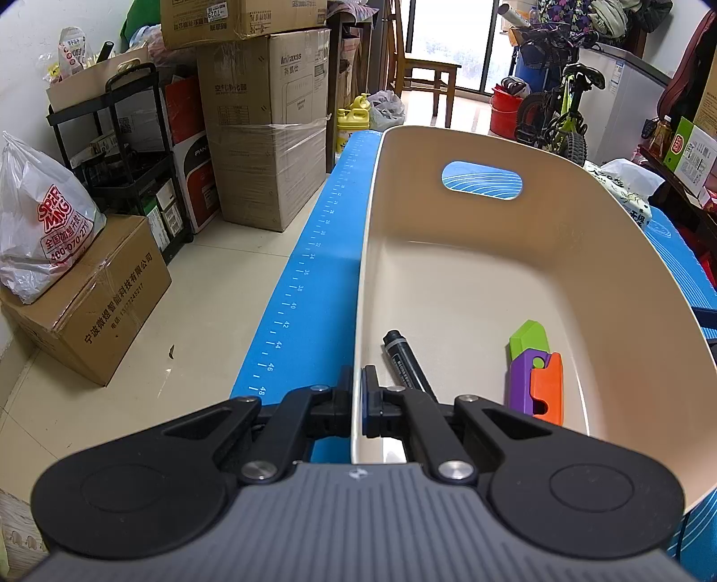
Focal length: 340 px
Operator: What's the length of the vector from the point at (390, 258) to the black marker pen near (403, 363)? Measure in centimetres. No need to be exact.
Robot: 12
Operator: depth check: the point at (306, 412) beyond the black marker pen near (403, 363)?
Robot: No.
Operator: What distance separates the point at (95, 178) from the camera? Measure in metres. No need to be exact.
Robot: 0.69
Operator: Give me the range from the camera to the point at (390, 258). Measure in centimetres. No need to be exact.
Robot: 31
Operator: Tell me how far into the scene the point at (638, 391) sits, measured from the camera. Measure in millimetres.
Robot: 164
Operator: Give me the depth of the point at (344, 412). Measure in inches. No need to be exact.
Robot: 4
